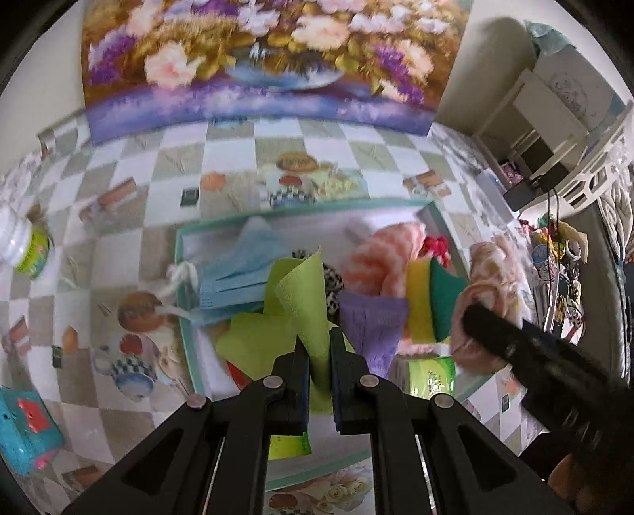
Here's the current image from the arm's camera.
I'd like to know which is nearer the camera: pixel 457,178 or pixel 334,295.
pixel 334,295
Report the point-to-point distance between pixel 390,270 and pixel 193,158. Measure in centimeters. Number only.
26.3
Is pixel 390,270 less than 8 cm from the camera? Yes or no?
no
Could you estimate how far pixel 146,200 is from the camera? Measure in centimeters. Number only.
22.0
